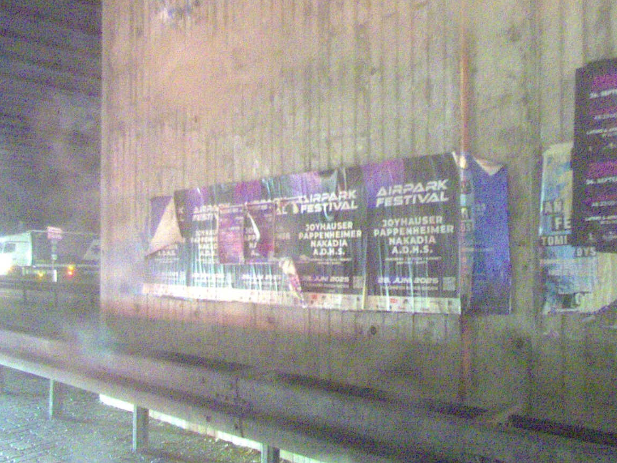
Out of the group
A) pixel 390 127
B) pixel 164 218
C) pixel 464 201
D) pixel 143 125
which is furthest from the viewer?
pixel 143 125

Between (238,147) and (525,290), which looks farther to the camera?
(238,147)

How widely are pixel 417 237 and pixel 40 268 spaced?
50012 millimetres

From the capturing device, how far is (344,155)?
128 inches

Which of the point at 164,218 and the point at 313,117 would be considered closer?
the point at 313,117

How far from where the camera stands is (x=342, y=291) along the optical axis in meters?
3.21

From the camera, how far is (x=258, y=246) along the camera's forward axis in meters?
3.70

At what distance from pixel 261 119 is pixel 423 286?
1.67 m

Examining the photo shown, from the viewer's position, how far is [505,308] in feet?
8.51

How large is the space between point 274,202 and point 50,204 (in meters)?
33.1

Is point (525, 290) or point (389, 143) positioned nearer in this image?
point (525, 290)

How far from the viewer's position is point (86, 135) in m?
15.4

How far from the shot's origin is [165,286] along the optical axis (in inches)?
172

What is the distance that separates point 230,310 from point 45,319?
36.5 ft

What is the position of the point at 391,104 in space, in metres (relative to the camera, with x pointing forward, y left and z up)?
(3.06, -0.48, 0.70)

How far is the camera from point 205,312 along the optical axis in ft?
13.3

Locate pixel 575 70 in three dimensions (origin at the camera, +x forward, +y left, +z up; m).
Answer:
(2.44, -1.22, 0.71)

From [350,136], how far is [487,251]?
107 cm

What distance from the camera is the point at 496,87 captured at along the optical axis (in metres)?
2.73

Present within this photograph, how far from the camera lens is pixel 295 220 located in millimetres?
3488

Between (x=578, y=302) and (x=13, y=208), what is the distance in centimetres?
6414

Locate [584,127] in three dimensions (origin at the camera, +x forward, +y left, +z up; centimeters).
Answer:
(239, -124, 45)

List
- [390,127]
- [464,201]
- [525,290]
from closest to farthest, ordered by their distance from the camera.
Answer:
1. [525,290]
2. [464,201]
3. [390,127]
